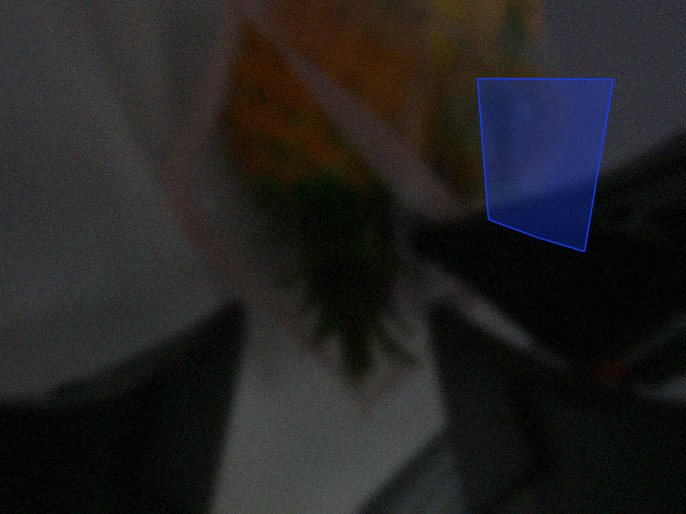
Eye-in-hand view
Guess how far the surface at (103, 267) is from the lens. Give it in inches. approx. 6.7 in
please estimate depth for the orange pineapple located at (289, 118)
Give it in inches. approx. 6.8 in
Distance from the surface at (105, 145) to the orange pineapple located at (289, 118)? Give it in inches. approx. 3.1 in
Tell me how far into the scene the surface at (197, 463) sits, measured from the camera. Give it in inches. approx. 3.9 in
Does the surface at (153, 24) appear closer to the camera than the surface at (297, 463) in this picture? yes
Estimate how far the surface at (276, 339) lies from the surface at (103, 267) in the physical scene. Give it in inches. approx. 3.9 in
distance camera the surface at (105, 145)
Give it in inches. approx. 6.9 in
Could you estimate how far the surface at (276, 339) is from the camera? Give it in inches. approx. 9.4 in
